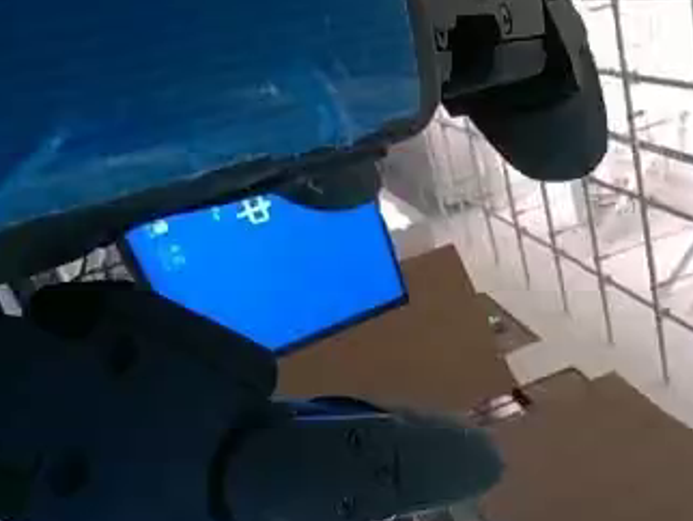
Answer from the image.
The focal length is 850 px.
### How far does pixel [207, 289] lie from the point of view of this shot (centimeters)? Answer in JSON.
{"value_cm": 124.5}

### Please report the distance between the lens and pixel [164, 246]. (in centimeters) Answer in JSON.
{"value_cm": 122.0}

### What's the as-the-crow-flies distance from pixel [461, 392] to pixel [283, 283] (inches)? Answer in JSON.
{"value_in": 89.6}

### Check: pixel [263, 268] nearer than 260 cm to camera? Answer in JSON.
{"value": true}

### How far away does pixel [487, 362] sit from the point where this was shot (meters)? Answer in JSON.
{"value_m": 3.411}

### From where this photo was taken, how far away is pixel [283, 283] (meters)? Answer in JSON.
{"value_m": 1.265}

